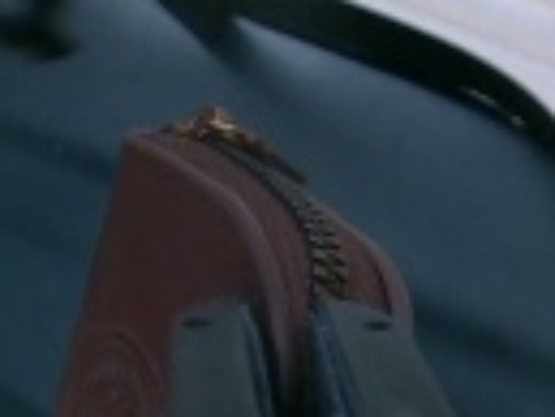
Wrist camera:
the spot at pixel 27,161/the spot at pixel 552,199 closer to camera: the spot at pixel 552,199
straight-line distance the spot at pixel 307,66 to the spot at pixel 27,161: 3.6 inches
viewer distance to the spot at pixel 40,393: 10.6 inches
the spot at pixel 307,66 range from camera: 10.5 inches
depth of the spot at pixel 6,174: 11.5 inches
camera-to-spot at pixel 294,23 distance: 10.4 inches
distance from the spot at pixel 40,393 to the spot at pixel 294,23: 5.0 inches
